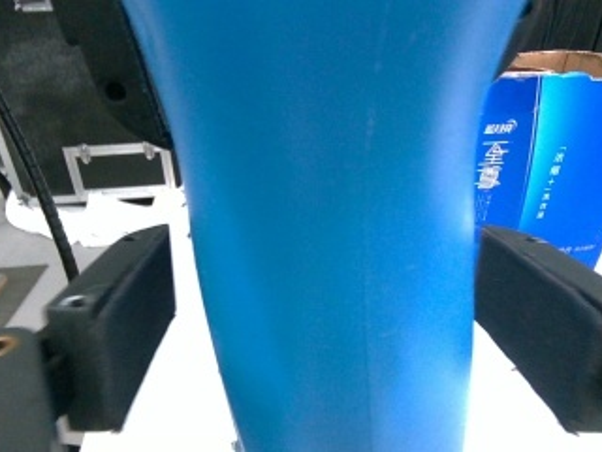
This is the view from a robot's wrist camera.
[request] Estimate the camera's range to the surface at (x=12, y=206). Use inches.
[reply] 76.6 inches
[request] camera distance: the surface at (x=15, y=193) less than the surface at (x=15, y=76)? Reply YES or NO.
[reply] NO
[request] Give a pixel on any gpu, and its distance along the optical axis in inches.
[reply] no gpu in view
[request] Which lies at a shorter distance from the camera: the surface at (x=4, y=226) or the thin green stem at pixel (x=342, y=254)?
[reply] no thin green stem visible
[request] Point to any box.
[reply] (x=570, y=153)
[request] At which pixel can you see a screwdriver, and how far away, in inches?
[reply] no screwdriver in view
